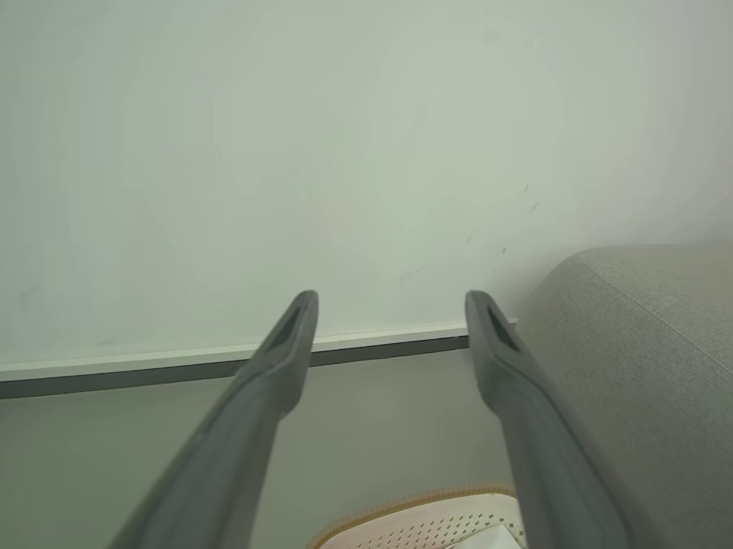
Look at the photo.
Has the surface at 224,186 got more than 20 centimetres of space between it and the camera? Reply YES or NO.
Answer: YES
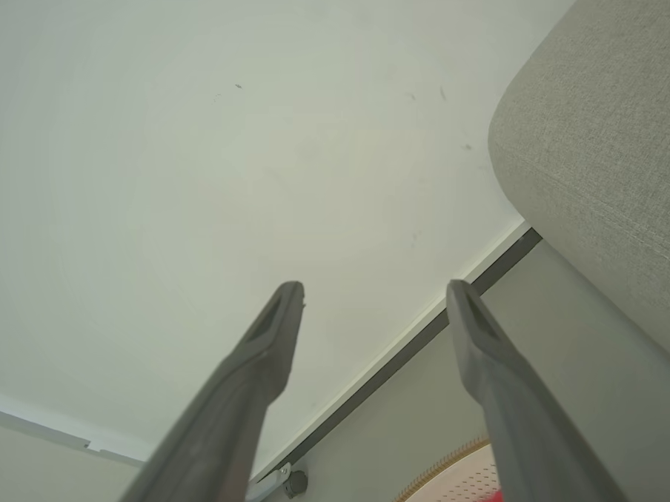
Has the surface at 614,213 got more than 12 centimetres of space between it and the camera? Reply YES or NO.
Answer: YES
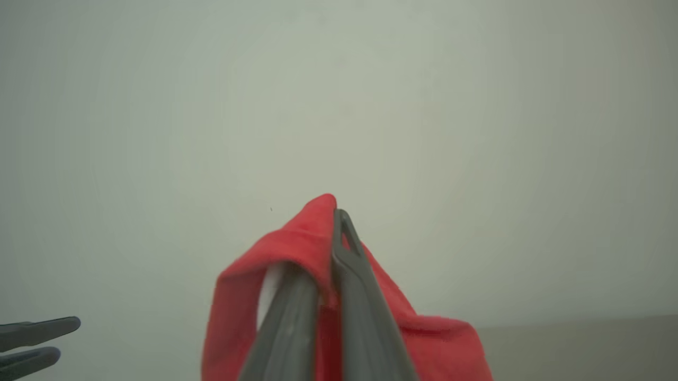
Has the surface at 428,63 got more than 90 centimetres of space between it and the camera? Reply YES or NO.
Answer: NO
